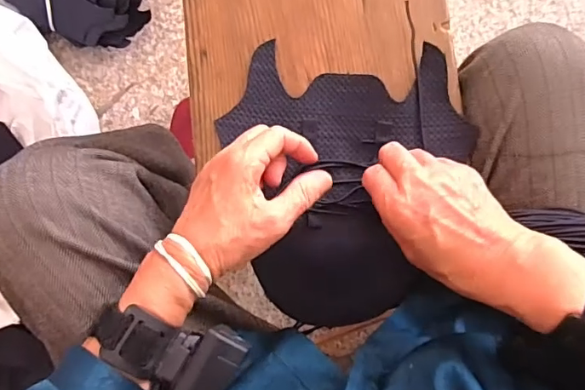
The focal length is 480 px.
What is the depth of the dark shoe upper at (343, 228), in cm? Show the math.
Endpoints: (340, 73), (340, 327)
True span ≈ 21.4 cm
Apparent span = 327 - 73 = 254 px
Distance from the camera = focal length × true span / apparent span = 480 × 21.4 / 254 = 40.4 cm
